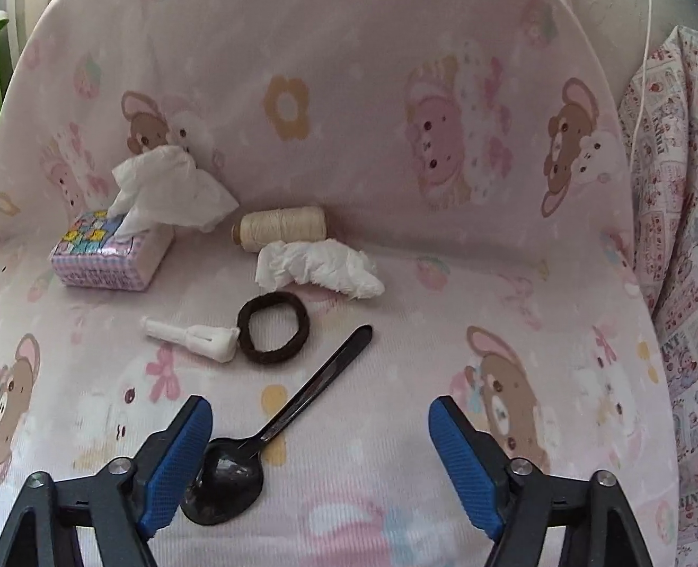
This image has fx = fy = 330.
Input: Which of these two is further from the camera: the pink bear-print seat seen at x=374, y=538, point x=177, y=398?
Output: I think point x=177, y=398.
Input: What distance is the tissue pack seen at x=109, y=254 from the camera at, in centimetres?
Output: 13.9 centimetres, roughly.
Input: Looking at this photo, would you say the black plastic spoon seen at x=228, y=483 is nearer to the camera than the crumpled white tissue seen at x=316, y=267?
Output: yep
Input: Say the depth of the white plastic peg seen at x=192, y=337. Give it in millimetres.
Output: Maybe 135 millimetres.
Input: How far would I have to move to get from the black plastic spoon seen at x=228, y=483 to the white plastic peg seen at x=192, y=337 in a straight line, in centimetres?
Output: Somewhere around 6.8 centimetres.
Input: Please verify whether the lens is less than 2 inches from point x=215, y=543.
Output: nope
